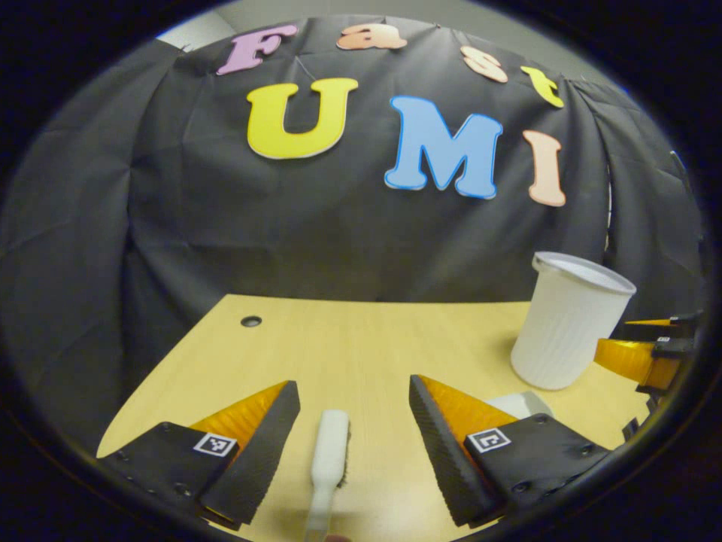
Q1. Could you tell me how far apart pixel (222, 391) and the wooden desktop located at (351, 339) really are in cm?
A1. about 26.7 centimeters

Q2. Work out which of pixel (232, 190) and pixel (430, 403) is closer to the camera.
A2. pixel (430, 403)

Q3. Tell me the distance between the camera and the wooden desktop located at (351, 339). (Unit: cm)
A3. about 45.6 centimeters

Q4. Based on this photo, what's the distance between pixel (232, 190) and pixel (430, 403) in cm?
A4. about 59.3 centimeters

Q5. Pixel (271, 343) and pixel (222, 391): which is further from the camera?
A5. pixel (271, 343)

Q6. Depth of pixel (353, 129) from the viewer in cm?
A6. about 45.3 centimeters

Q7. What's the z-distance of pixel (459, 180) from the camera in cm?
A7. about 51.5 centimeters

